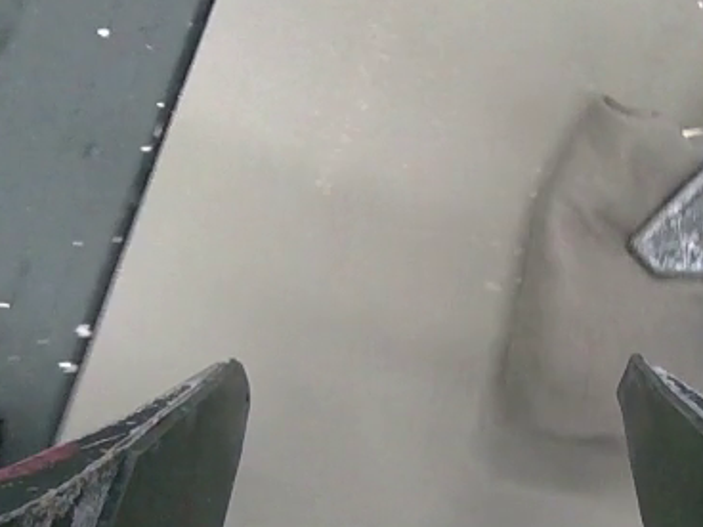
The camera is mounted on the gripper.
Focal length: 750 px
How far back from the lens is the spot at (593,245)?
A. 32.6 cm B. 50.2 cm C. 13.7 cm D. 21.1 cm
D
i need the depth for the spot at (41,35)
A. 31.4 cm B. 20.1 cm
B
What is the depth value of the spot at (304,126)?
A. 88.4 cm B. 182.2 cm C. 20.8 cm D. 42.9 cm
C
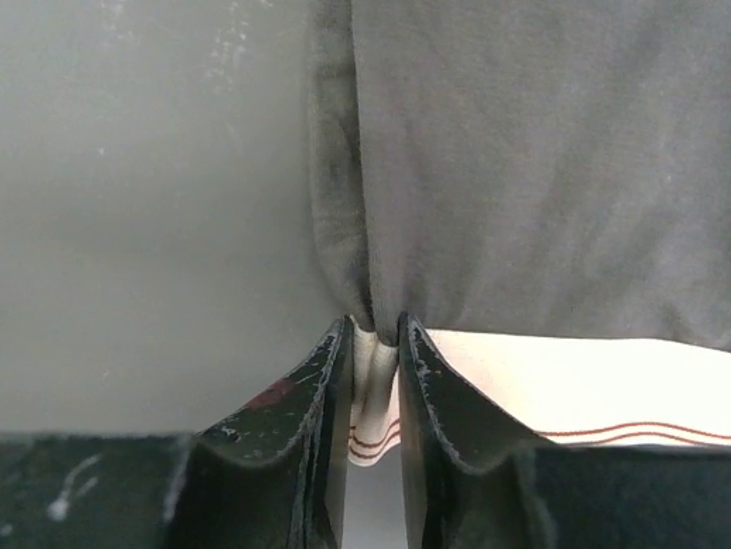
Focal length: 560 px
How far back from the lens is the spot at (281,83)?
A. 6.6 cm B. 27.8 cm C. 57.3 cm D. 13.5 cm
D
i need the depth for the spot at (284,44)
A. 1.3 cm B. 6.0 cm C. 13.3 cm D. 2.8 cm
C
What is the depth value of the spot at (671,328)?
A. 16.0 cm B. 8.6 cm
A
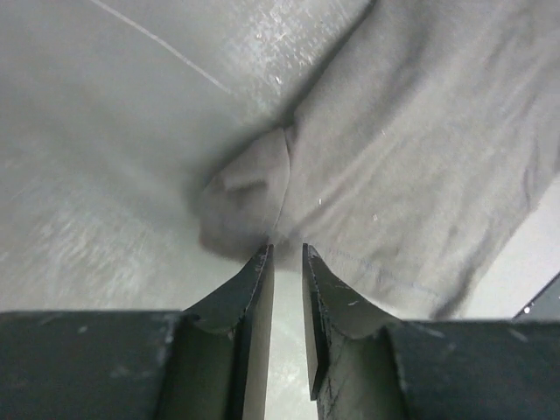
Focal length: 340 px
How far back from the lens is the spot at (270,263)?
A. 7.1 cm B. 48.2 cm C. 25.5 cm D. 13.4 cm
D
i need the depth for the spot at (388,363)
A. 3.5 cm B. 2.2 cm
A
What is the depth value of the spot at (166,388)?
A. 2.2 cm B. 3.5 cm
B
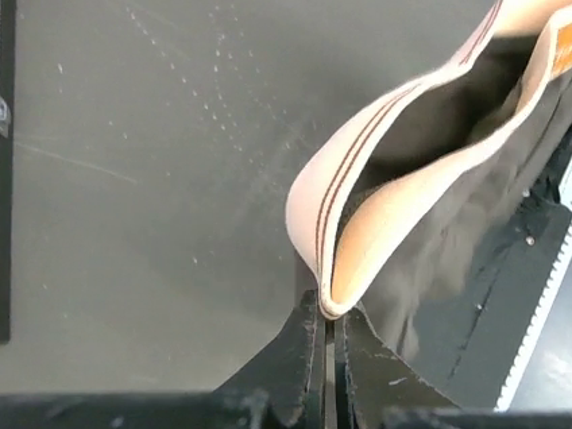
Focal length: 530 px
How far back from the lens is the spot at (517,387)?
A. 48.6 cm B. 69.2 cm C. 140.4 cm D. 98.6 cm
A
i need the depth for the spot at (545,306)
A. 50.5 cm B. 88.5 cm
A
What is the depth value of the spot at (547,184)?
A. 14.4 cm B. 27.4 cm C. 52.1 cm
C
